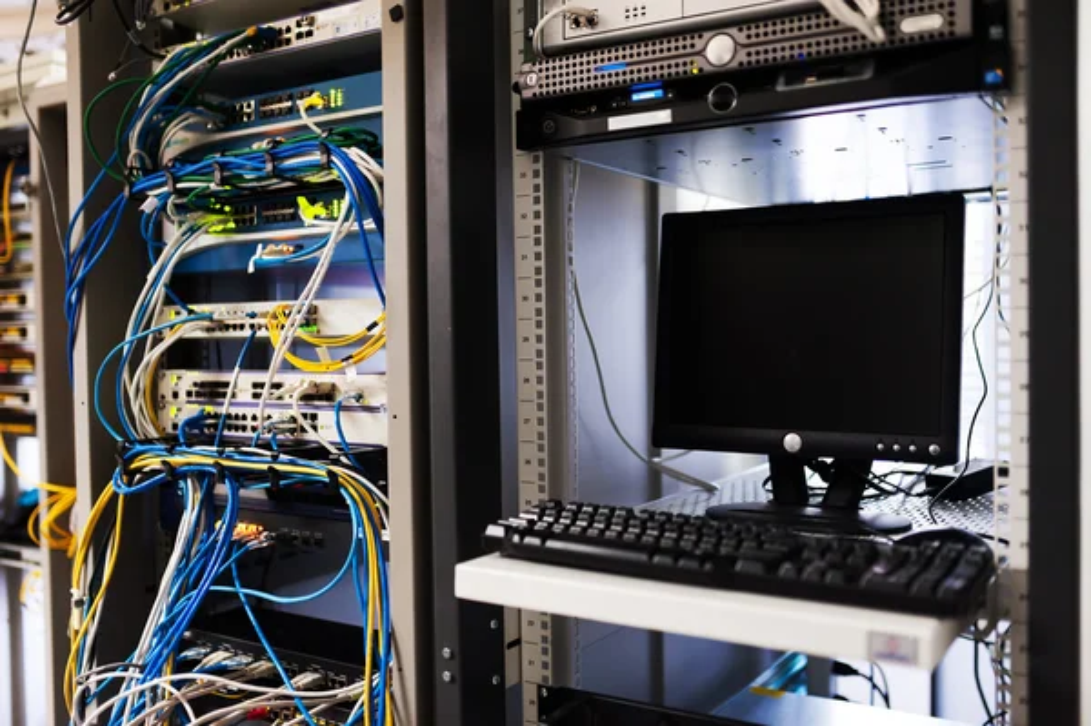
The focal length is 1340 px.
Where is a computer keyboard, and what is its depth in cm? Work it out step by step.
Position in the image: (755, 555)
Endpoints: (490, 530), (988, 581)
Size in pixels = sqrt((988 - 490)^2 + (581 - 530)^2) = 501 px
True size ≈ 43.3 cm
Distance from the camera = focal length * true size / size in pixels = 1340 * 43.3 / 501 = 115.8 cm
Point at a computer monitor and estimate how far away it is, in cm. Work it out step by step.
Position in the image: (813, 346)
Endpoints: (671, 448), (962, 222)
Size in pixels = sqrt((962 - 671)^2 + (448 - 222)^2) = 368 px
True size ≈ 39.7 cm
Distance from the camera = focal length * true size / size in pixels = 1340 * 39.7 / 368 = 144.6 cm
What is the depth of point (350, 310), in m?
1.493
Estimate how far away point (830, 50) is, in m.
1.217
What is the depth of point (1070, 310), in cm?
111.7
